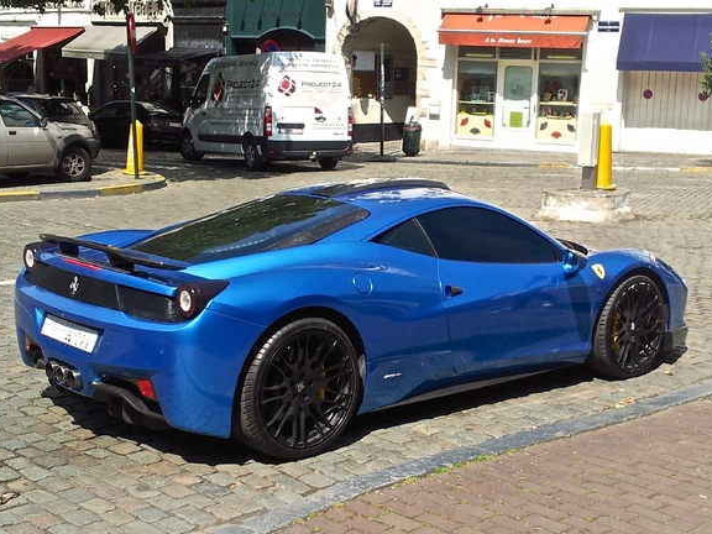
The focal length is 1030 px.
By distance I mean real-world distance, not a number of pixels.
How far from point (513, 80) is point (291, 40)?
7544mm

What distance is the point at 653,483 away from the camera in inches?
197

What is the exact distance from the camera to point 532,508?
4650mm

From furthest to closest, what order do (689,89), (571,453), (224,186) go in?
(689,89) > (224,186) > (571,453)

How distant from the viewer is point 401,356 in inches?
222

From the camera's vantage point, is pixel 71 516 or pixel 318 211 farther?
pixel 318 211

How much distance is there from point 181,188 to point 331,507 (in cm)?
1494

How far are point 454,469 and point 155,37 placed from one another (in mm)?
32210

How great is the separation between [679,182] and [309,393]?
56.7 feet

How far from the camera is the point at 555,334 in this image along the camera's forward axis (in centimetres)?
643

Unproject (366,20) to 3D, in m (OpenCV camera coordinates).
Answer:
(0.31, -7.27, 30.48)

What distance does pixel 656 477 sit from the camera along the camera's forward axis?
5.10 m

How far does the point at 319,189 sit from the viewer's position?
6571 millimetres

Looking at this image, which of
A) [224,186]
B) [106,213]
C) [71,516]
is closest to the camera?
[71,516]

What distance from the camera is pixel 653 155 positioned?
27347mm

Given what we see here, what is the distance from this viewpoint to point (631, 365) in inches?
274

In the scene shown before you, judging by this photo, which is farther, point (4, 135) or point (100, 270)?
point (4, 135)

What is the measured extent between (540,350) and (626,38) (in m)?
22.4

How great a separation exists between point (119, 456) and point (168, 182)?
15.1 m

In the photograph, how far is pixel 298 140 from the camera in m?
21.7

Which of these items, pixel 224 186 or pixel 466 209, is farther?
pixel 224 186

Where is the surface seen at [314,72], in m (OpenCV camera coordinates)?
(-0.87, -4.08, 21.66)

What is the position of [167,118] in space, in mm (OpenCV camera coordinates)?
(-5014, -3962, 27518)
